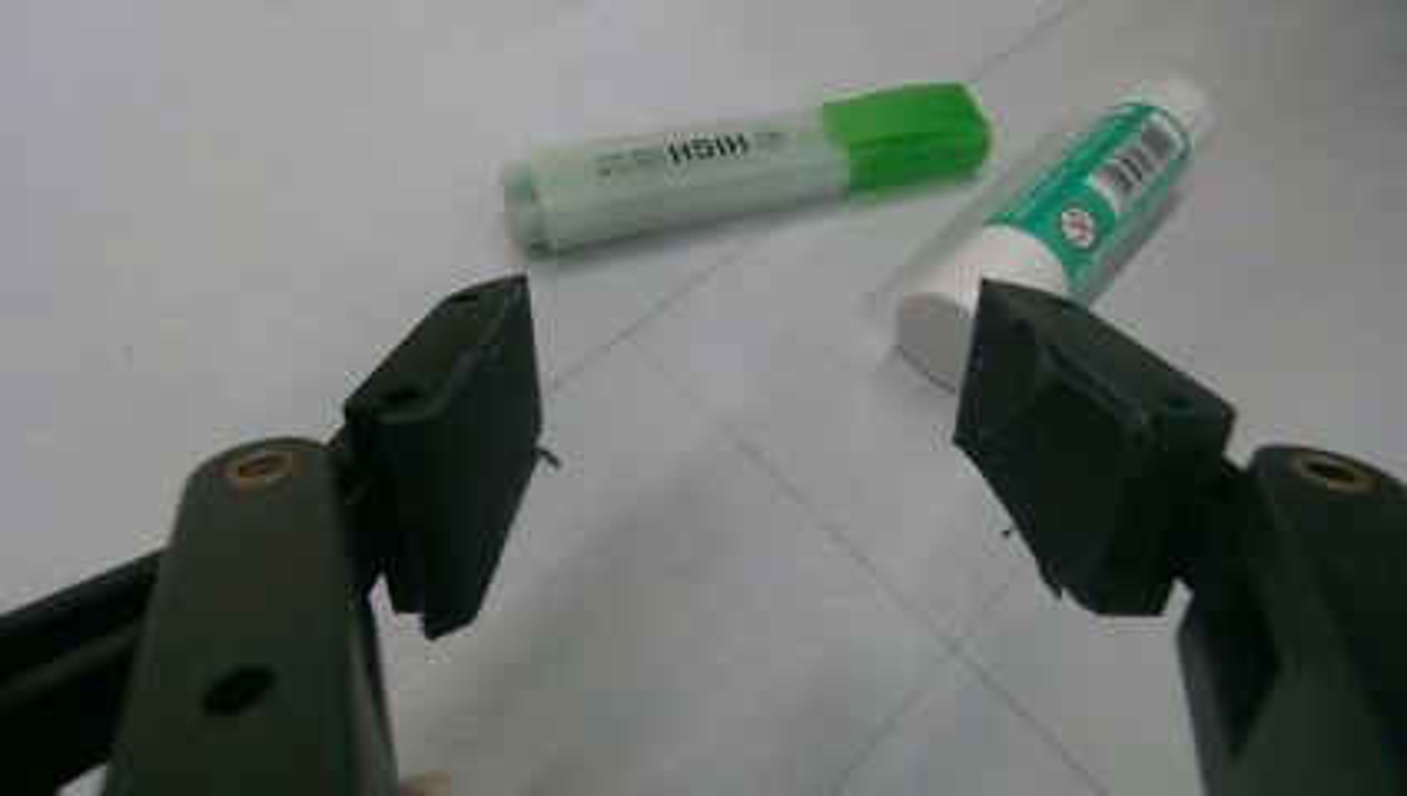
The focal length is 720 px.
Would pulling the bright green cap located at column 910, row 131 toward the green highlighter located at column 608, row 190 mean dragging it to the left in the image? yes
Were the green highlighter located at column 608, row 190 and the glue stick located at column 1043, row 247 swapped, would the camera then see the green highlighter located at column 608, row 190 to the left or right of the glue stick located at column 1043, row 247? right
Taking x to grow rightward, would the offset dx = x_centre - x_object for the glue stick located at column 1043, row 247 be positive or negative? negative
